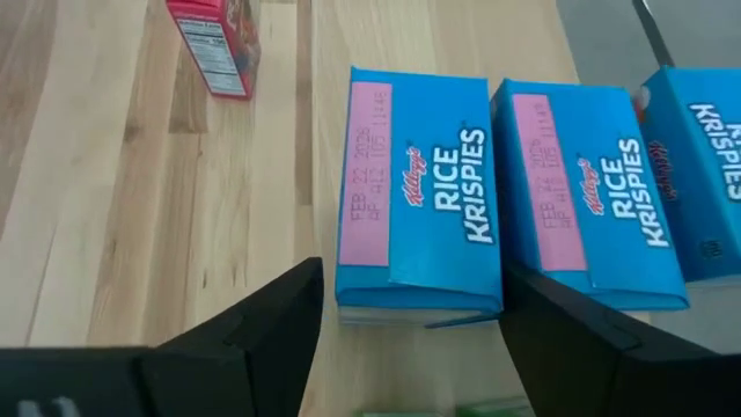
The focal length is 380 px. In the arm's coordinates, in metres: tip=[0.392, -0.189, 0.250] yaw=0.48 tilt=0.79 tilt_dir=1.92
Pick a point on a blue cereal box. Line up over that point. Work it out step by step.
Blue cereal box: pixel (418, 239)
Spot straight below the gripper: (411, 274)
Offset right in the picture ≈ -0.003 m
Offset up in the picture ≈ 0.003 m
Picture right, in the arm's axes = (cos(yaw), sin(yaw)) = (cos(0.48), sin(0.48)) = (0.887, 0.462)
Picture up, in the arm's axes = (-sin(yaw), cos(yaw)) = (-0.462, 0.887)
Move = offset right * picture right + offset up * picture up = -0.003 * (0.887, 0.462) + 0.003 * (-0.462, 0.887) = (-0.004, 0.001) m
Goal = tip + move = (0.392, -0.189) + (-0.004, 0.001) = (0.388, -0.188) m
Length of the move = sqrt((-0.004)^2 + 0.001^2) = 0.004 m
Lined up before the move (within 0.02 m)? 0.004 < 0.02, so yes
